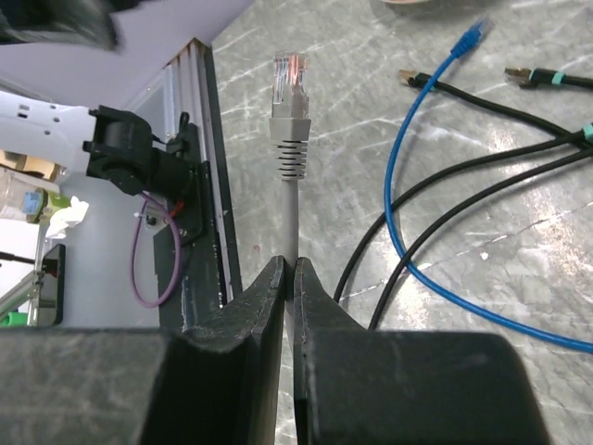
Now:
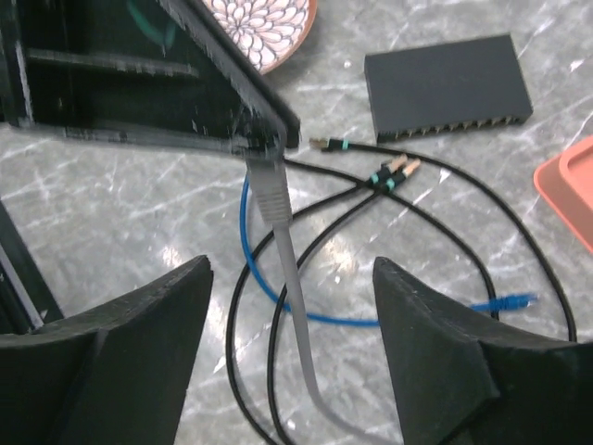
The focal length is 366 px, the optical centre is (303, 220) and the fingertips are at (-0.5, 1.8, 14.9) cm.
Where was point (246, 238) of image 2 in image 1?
[391, 181]
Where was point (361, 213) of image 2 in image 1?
[550, 179]
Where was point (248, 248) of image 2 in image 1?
[390, 193]
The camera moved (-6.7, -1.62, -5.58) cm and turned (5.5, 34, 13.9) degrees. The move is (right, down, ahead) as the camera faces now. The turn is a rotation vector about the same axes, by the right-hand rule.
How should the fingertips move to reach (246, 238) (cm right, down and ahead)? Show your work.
In image 1: (391, 181)
Lens distortion: small
Corrected for the turn = (391, 181) rotated by (-5.5, -34, -13.9) degrees = (160, 223)
Parallax in x = 160 − 246 = -86 px
Pixels from centre = 160 − 303 = -143 px
Depth = (focal length × move right − pixels from centre × move ahead) / parallax = (366 × (-6.7) − (-143) × (-5.58)) / (-86) = (-2452.2 − 797.94) / (-86) = -3250.14 / (-86) = 37.8 cm
Right of the camera = (x − centre x) × depth / focal length = (246 − 303) × 37.8 / 366 = -5.9 cm
Down from the camera = (y − centre y) × depth / focal length = (238 − 220) × 37.8 / 366 = 1.9 cm
Offset = (right, down, depth) − fingertips = (-5.9, 1.9, 37.8) − (-0.5, 1.8, 14.9) = (-5.4, 0.1, 22.9) cm
Would closing now pinch that exact spot? no
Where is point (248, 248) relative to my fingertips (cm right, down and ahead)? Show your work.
In image 1: (390, 193)
Lens distortion: small
Corrected for the turn = (390, 193) rotated by (-5.5, -34, -13.9) degrees = (162, 235)
Parallax in x = 162 − 248 = -86 px
Pixels from centre = 162 − 303 = -141 px
Depth = (focal length × move right − pixels from centre × move ahead) / parallax = (366 × (-6.7) − (-141) × (-5.58)) / (-86) = (-2452.2 − 786.78) / (-86) = -3238.98 / (-86) = 37.7 cm
Right of the camera = (x − centre x) × depth / focal length = (248 − 303) × 37.7 / 366 = -5.7 cm
Down from the camera = (y − centre y) × depth / focal length = (248 − 220) × 37.7 / 366 = 2.9 cm
Offset = (right, down, depth) − fingertips = (-5.7, 2.9, 37.7) − (-0.5, 1.8, 14.9) = (-5.2, 1.1, 22.8) cm
Would closing now pinch that exact spot? no
